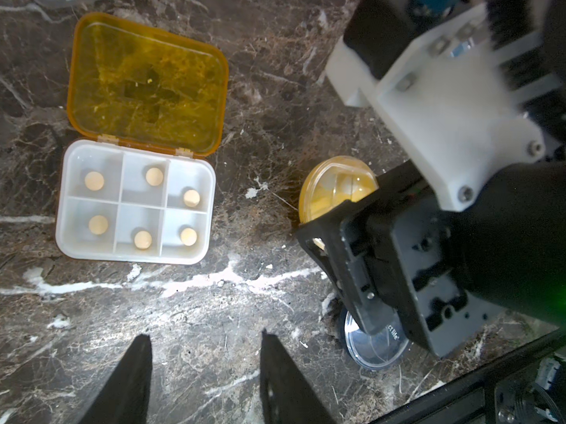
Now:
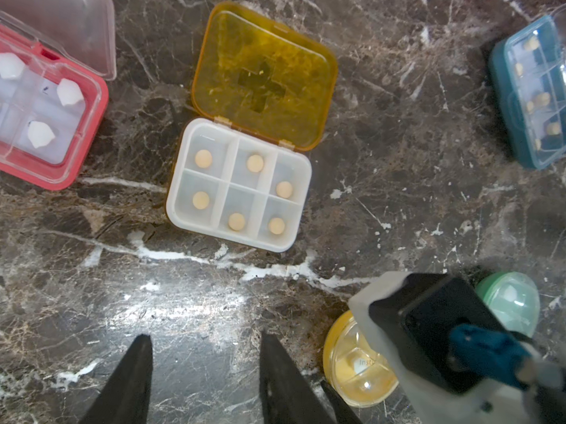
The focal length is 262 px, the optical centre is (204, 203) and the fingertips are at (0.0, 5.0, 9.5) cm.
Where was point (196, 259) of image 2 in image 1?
[107, 285]
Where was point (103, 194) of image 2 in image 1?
out of view
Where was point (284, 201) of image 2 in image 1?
[192, 210]
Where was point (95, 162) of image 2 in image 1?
out of view
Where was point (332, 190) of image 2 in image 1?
[247, 190]
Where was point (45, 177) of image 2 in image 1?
out of view
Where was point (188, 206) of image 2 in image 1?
[84, 233]
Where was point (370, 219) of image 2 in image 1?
[292, 212]
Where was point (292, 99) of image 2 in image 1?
[189, 104]
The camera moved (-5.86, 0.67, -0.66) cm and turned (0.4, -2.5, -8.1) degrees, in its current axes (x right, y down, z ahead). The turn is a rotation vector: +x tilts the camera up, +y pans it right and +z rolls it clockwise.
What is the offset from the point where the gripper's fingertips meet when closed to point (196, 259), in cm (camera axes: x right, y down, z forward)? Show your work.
Same point in image 1: (107, 285)
Lens distortion: small
With the camera's turn undone = (107, 285) rotated by (-0.4, 2.5, 8.1) degrees = (109, 272)
Parallax in x = 109 − 196 = -87 px
Pixels from centre = 109 − 204 = -95 px
Depth = (focal length × move right − pixels from centre × move ahead) / parallax = (262 × (-5.86) − (-95) × (-0.66)) / (-87) = (-1535.32 − 62.7) / (-87) = -1598.02 / (-87) = 18.4 cm
Right of the camera ≈ -0.6 cm
Down from the camera ≈ 3.7 cm
Offset = (right, down, depth) − fingertips = (-0.6, 3.7, 18.4) − (0.0, 5.0, 9.5) = (-0.6, -1.3, 8.9) cm
Would closing now pinch that exact spot? no
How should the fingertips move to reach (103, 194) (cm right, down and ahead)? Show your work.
Same point in image 1: out of view, so can't triangulate
Depth by eye ≈ 16.7 cm
Right of the camera = (x − centre x) × depth / focal length = (103 − 204) × 16.7 / 262 = -6.4 cm
Down from the camera = (y − centre y) × depth / focal length = (194 − 203) × 16.7 / 262 = -0.6 cm
Offset = (right, down, depth) − fingertips = (-6.4, -0.6, 16.7) − (0.0, 5.0, 9.5) = (-6.4, -5.6, 7.2) cm
Would closing now pinch that exact spot? no
